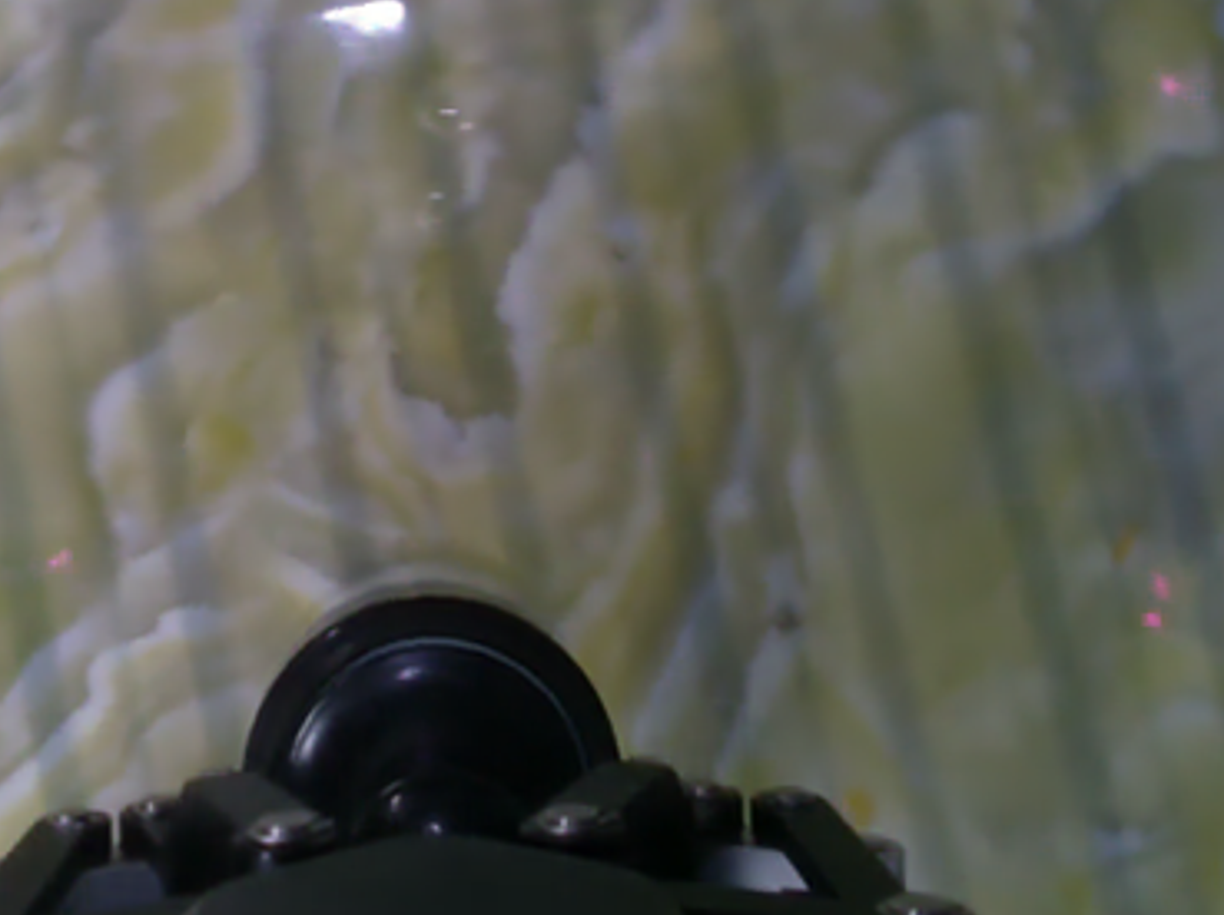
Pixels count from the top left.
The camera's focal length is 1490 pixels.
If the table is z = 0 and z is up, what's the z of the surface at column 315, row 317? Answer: 0.0 cm
